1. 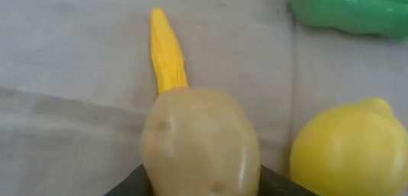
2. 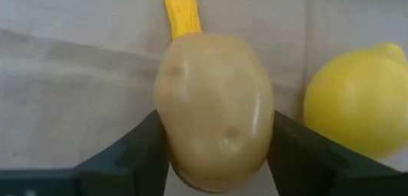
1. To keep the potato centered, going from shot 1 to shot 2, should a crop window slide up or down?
Up.
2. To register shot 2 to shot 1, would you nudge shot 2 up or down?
Down.
